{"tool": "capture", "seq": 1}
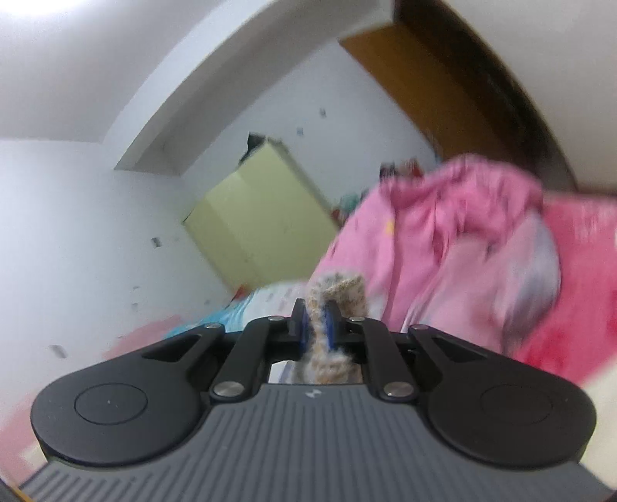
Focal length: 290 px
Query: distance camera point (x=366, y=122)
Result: 2.41 m
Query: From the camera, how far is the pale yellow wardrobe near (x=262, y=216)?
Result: 2.37 m
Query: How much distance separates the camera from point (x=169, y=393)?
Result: 0.05 m
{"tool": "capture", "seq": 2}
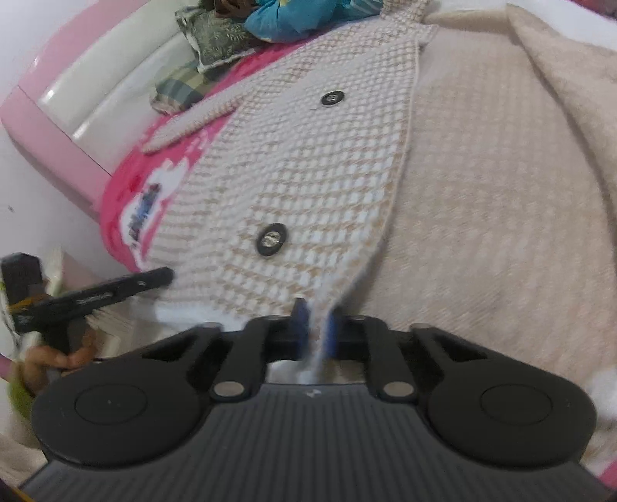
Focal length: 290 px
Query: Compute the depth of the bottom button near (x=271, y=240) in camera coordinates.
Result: 0.19 m
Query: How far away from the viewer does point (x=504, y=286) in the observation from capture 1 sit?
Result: 0.49 m
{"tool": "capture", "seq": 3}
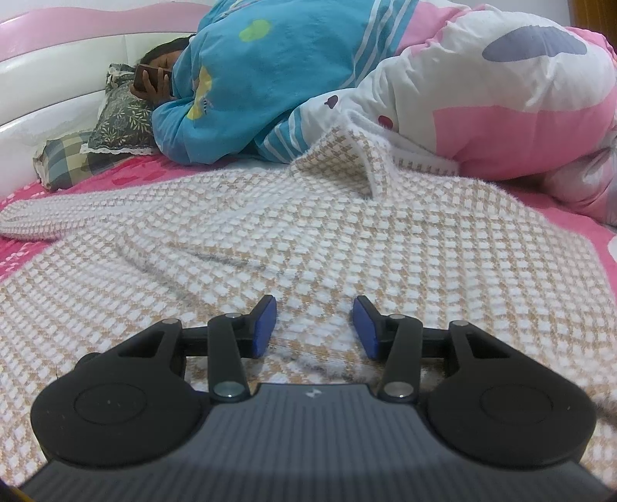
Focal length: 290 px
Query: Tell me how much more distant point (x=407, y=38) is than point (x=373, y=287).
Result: 0.23 m
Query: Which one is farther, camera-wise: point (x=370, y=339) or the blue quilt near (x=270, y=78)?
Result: The blue quilt near (x=270, y=78)
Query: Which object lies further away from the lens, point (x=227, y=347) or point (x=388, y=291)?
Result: Point (x=388, y=291)
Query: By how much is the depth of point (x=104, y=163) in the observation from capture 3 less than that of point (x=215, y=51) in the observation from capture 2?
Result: 0.14 m
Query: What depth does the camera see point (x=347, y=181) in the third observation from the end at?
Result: 2.54 m
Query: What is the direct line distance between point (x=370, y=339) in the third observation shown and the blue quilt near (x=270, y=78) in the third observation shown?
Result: 0.40 m
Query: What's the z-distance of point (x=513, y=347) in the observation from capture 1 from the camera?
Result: 0.43 m
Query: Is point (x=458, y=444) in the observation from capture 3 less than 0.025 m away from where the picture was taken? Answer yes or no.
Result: No
